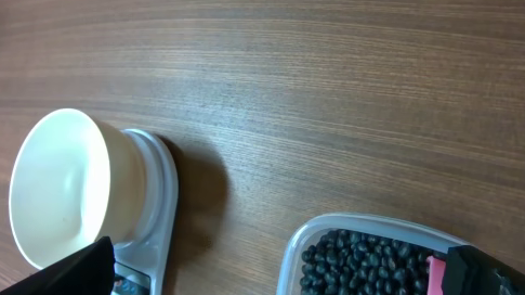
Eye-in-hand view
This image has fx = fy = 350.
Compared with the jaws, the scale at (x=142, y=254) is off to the left.
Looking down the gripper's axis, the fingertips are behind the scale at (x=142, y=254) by 23 cm.
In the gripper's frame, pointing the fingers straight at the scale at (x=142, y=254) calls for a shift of 16 cm to the left and 22 cm down.
